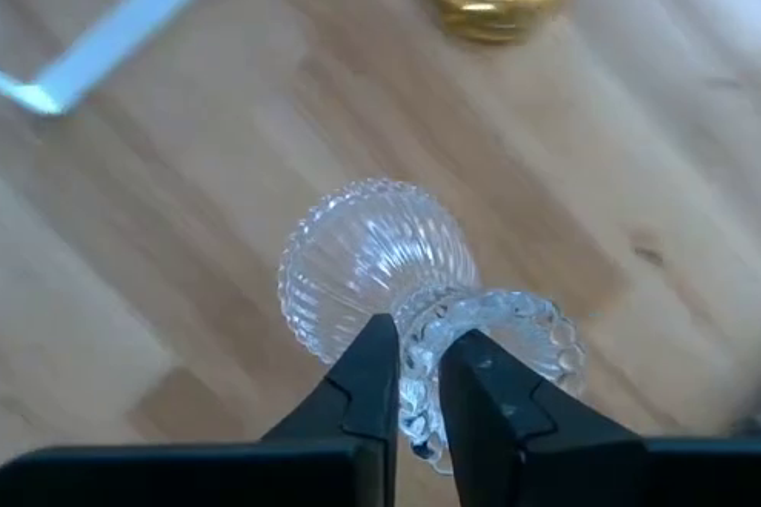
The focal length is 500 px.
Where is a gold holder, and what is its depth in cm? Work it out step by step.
Pixel: (492, 3)
Edges: (438, 7), (555, 7)
Span in the image = 555 − 438 = 117 px
True span ≈ 5.4 cm
Distance = focal length × true span / span in the image = 500 × 5.4 / 117 = 23.1 cm
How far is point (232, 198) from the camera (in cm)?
20.5
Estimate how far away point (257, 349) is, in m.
0.208
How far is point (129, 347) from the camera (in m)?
0.204
